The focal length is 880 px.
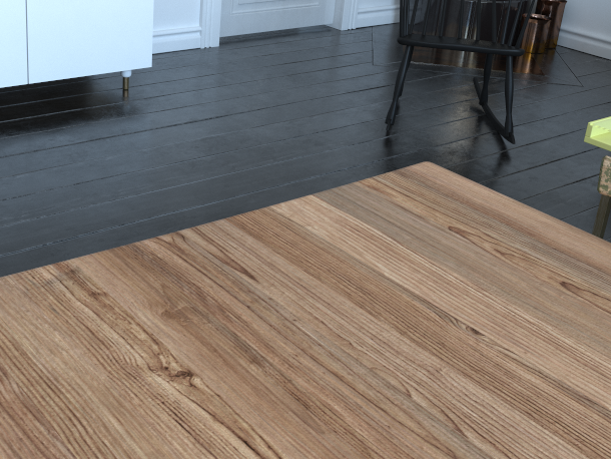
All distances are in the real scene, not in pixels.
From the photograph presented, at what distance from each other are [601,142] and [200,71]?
214 centimetres

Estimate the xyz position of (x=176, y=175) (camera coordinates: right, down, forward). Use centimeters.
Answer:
(-46, -19, 314)

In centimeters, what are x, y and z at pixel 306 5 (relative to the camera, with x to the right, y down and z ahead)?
(0, -133, 519)

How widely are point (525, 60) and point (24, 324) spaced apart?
14.8 ft

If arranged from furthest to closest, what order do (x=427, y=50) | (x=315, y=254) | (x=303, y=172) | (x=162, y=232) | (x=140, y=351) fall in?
(x=427, y=50) > (x=303, y=172) > (x=162, y=232) > (x=315, y=254) > (x=140, y=351)

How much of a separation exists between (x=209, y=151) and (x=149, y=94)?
71cm

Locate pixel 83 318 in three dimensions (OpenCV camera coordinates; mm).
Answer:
(-249, 100, 980)

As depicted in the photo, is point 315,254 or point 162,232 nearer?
point 315,254

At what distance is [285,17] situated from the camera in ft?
16.8

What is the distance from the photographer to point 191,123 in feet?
11.9

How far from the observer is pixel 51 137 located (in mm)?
3344

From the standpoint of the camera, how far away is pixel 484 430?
89 cm

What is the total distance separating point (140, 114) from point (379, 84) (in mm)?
1300

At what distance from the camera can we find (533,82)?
15.3 feet

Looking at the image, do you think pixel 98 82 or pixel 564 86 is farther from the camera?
pixel 564 86

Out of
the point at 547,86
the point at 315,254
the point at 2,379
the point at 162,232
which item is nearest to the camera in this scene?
the point at 2,379

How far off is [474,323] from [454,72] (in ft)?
12.5

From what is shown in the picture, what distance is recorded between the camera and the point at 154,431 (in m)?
0.83

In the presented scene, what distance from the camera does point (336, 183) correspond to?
127 inches

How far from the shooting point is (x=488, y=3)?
517 cm

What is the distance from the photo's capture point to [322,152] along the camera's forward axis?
11.4 feet

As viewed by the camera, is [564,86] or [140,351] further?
[564,86]

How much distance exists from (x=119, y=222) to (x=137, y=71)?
166cm
